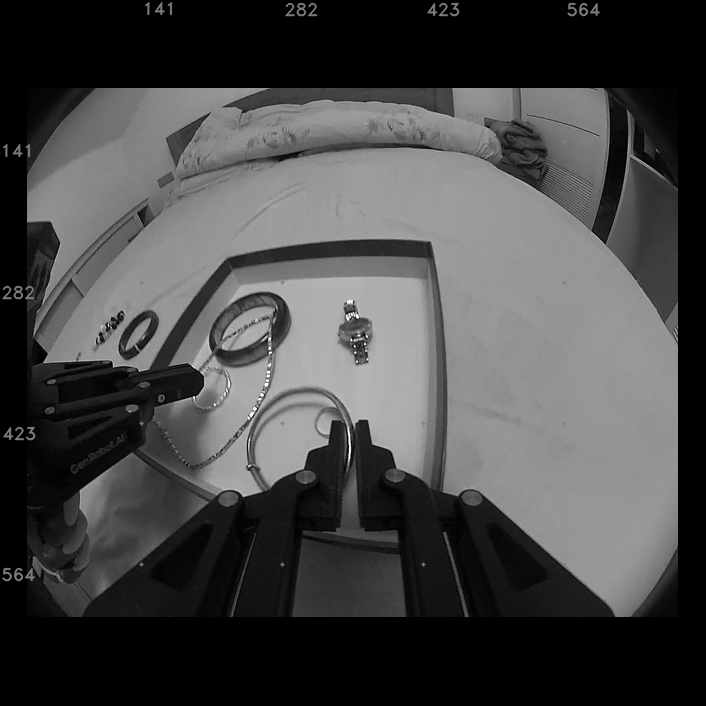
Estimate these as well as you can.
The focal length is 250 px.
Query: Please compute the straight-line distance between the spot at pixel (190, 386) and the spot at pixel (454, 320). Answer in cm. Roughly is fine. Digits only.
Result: 20
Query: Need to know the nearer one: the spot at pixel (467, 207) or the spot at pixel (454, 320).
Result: spot at pixel (454, 320)
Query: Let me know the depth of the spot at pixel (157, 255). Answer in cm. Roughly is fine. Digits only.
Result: 41
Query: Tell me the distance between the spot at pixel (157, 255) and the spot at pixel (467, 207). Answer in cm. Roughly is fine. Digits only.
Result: 65
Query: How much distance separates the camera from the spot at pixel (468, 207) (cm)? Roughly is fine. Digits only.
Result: 32
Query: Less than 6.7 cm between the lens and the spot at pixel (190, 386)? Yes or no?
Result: No.
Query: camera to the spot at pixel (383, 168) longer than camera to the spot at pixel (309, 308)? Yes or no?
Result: Yes.
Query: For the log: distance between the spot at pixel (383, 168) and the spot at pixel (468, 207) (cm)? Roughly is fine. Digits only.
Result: 34
